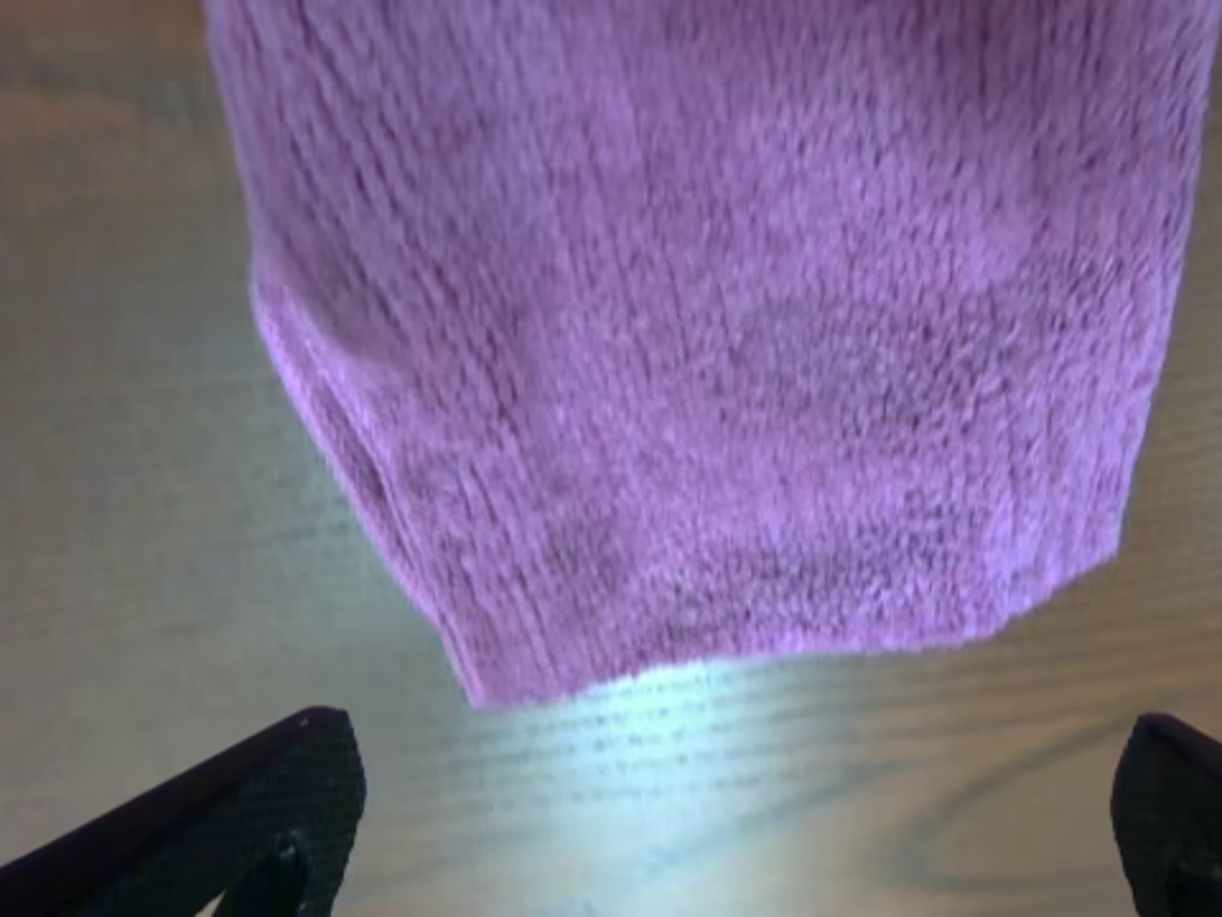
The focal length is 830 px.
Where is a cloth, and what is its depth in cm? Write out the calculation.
Pixel: (714, 268)
Endpoints: (271, 352), (1162, 352)
Size in pixels = 1162 - 271 = 891 px
Actual size: about 15.0 cm
Depth = focal length * actual size / size in pixels = 830 * 15.0 / 891 = 14.0 cm
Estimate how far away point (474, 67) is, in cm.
10.8
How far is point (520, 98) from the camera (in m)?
0.112
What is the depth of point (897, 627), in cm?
16.0
